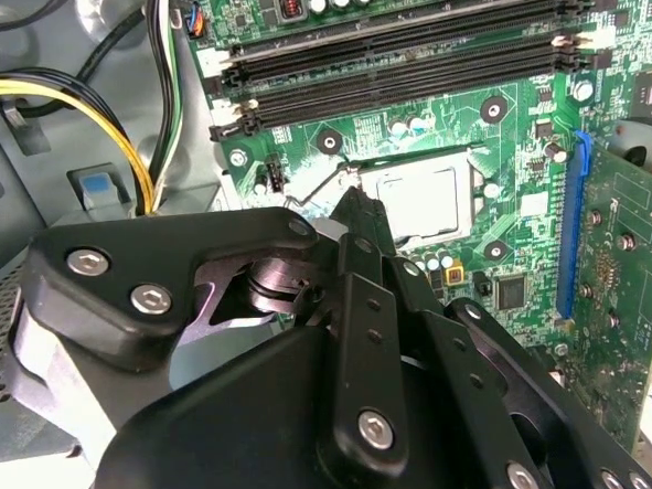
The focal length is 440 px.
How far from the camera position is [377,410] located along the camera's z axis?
0.067 m

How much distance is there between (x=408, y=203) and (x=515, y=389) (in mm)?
122

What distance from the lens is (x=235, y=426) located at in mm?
62

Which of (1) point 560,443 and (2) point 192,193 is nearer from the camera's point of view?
(1) point 560,443

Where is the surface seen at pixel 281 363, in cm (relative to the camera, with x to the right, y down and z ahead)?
(-0.8, 2.1, 7.6)

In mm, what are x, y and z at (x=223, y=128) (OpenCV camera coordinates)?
(-44, -49, 185)

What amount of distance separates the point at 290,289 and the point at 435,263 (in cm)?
13.0

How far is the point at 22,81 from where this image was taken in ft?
0.447

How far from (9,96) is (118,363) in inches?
7.68

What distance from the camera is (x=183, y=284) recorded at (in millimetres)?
78

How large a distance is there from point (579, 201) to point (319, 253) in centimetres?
15.2

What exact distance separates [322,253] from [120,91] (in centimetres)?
14.4

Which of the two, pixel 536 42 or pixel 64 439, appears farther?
pixel 536 42

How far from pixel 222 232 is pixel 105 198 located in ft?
0.521

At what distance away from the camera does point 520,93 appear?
192 mm

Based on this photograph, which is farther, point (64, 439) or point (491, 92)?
point (491, 92)

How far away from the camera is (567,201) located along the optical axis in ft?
0.699

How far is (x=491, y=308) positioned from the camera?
9.88 inches

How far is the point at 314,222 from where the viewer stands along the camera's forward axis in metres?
0.135

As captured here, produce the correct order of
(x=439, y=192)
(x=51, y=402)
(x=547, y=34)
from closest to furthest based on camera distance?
1. (x=51, y=402)
2. (x=547, y=34)
3. (x=439, y=192)

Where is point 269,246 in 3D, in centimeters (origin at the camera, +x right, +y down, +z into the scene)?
(-1.3, 0.1, 10.3)

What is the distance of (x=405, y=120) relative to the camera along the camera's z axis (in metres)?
0.197

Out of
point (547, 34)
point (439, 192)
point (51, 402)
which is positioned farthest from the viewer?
point (439, 192)
